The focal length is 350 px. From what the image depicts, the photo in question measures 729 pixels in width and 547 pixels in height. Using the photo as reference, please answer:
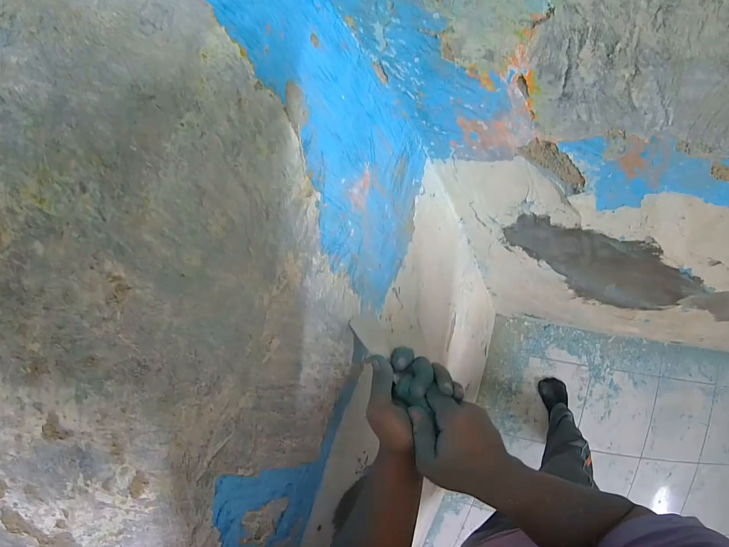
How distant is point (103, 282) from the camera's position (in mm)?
136

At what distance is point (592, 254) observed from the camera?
1.861 feet

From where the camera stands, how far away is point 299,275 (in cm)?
27.4

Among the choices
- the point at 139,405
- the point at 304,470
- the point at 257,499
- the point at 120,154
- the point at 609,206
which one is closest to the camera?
the point at 120,154

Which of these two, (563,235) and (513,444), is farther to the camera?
(513,444)

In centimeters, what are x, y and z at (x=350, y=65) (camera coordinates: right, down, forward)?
(-1.0, -19.8, 29.2)

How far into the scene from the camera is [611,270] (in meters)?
0.601

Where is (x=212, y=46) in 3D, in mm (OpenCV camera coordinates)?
(-90, -141, 167)

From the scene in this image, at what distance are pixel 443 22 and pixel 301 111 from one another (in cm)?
15.6

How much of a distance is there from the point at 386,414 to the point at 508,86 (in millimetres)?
345

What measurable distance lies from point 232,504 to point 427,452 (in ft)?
0.574

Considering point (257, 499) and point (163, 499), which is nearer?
point (163, 499)

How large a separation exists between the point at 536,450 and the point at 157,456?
130.5cm

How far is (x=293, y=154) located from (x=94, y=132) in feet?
0.494

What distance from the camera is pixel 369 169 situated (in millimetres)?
344

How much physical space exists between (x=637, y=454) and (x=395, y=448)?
134.0 centimetres

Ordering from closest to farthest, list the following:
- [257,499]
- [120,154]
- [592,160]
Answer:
1. [120,154]
2. [257,499]
3. [592,160]

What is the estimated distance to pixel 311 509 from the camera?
1.077 feet

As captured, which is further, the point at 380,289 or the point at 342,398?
the point at 380,289

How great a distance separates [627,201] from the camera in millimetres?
381

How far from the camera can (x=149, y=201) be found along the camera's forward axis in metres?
0.156

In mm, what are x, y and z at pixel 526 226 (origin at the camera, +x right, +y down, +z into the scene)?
(285, -83, 567)

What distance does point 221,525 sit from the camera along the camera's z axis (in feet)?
0.690
